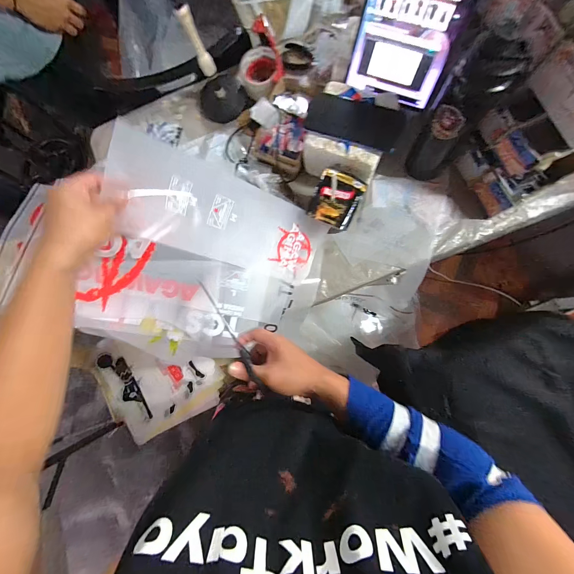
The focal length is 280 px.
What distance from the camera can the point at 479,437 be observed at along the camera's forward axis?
0.422 m

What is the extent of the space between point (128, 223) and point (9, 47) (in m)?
0.671

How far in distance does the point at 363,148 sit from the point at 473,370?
0.415 metres

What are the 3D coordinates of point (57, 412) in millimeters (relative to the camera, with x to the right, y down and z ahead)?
(-247, 135, 304)

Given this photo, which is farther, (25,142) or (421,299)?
(25,142)

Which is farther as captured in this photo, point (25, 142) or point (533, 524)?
point (25, 142)

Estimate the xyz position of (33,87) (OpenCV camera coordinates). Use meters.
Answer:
(-1.205, -0.949, 1.343)

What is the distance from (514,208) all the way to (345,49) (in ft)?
1.495

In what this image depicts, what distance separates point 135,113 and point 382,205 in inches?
24.32

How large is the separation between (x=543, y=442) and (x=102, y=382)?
1.152 metres

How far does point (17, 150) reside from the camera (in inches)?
56.65

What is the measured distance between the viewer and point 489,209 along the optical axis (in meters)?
0.560

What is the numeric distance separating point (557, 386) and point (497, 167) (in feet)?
1.219

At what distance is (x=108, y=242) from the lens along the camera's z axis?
532 millimetres

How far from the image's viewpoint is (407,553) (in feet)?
0.622

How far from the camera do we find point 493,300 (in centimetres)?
120.6

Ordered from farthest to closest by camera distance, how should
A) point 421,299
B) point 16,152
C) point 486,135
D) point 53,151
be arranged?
1. point 53,151
2. point 16,152
3. point 421,299
4. point 486,135

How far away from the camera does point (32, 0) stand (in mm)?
600

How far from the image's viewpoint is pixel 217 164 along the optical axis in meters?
0.656

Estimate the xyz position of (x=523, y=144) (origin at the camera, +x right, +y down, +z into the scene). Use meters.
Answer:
(0.369, -0.221, 0.440)

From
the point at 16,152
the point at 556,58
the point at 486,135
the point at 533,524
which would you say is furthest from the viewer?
the point at 16,152

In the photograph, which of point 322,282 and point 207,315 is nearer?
point 207,315

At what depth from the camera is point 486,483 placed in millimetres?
287
